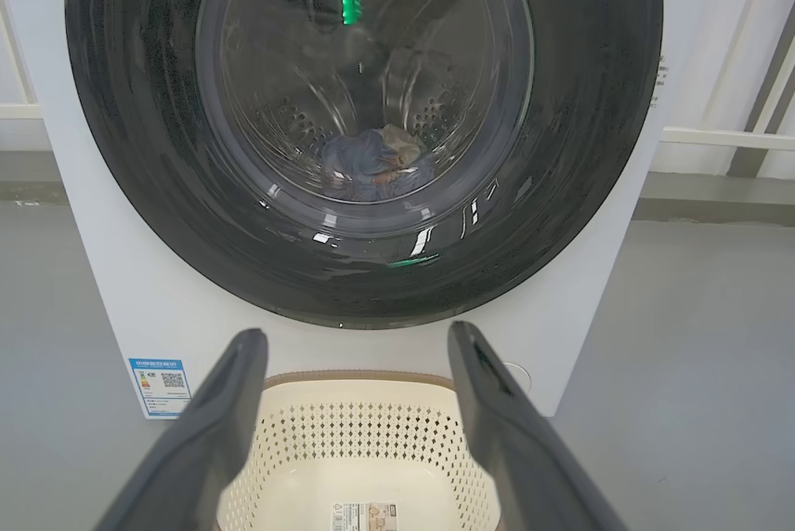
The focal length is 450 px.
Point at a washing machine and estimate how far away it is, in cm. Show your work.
Position in the image: (233, 96)
Edges: (61, 175), (645, 175)
Size in the image = 645 - 61 = 584 px
Actual size ~ 56.6 cm
Distance = focal length * actual size / size in the image = 450 * 56.6 / 584 = 43.6 cm
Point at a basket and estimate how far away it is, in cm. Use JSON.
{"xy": [360, 521], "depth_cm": 51.6}
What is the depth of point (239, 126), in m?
0.43
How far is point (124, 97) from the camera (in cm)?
36.2
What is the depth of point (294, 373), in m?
0.54
